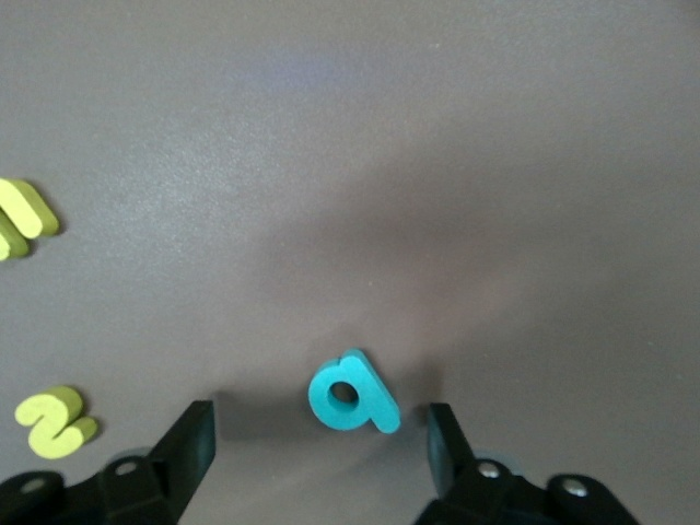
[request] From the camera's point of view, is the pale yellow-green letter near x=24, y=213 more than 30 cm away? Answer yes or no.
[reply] no
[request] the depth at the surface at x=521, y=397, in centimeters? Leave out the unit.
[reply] 15.0
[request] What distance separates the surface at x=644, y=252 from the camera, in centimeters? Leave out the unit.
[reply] 14.1
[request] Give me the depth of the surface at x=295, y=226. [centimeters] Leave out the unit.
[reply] 14.5
